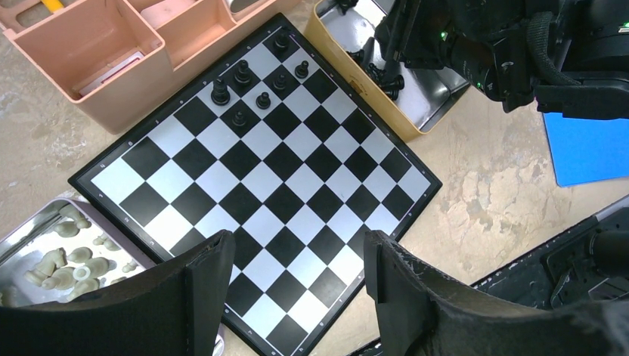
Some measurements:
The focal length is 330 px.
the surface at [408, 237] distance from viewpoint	39.3 centimeters
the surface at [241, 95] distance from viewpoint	34.8 centimeters
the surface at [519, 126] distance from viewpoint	46.5 centimeters
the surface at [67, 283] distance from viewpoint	27.9 centimeters
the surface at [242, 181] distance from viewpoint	33.5 centimeters
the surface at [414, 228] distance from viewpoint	39.7 centimeters
